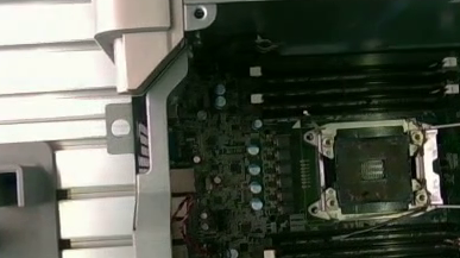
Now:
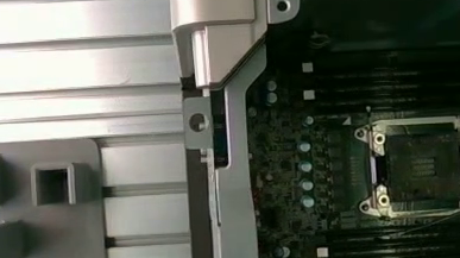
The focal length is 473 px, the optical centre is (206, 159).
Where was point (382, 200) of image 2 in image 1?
[330, 203]
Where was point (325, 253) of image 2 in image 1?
[271, 256]
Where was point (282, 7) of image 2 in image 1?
[199, 15]
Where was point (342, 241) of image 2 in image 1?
[291, 244]
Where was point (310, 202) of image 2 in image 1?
[259, 205]
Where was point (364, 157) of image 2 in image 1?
[313, 160]
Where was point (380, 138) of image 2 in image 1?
[329, 141]
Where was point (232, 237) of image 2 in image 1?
[146, 241]
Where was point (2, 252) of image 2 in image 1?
out of view
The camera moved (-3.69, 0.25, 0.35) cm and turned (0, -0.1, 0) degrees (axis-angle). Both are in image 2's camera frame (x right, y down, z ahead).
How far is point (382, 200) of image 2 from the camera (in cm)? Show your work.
Match in image 1: (330, 203)
Lens distortion: small
Corrected for the turn = (330, 203) rotated by (0, 0.1, 0) degrees = (331, 203)
Shift in x = 331 - 382 = -51 px
Pixels from centre = 331 - 206 = 125 px
Depth = (focal length × move right - pixels from centre × move ahead) / shift = (473 × (-3.69) - 125 × 0.35) / (-51) = (-1745.37 - 43.75) / (-51) = -1789.12 / (-51) = 35.1 cm
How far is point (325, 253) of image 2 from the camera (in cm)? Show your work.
Match in image 1: (271, 256)
Lens distortion: small
Corrected for the turn = (271, 256) rotated by (0, 0.1, 0) degrees = (272, 256)
Shift in x = 272 - 325 = -53 px
Pixels from centre = 272 - 206 = 66 px
Depth = (focal length × move right - pixels from centre × move ahead) / shift = (473 × (-3.69) - 66 × 0.35) / (-53) = (-1745.37 - 23.1) / (-53) = -1768.47 / (-53) = 33.4 cm
